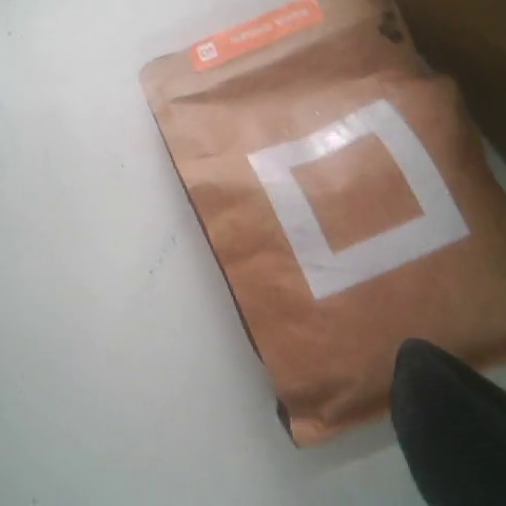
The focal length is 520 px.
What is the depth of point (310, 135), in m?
0.224
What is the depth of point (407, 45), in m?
0.238
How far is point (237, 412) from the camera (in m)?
0.253
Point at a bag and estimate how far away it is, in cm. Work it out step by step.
Location: (363, 227)
Opposite edges: (217, 259), (481, 145)
Apparent size = sqrt((481 - 217)^2 + (259 - 145)^2) = 288 px
Actual size ≈ 11.9 cm
Depth = focal length * actual size / apparent size = 520 * 11.9 / 288 = 21.5 cm
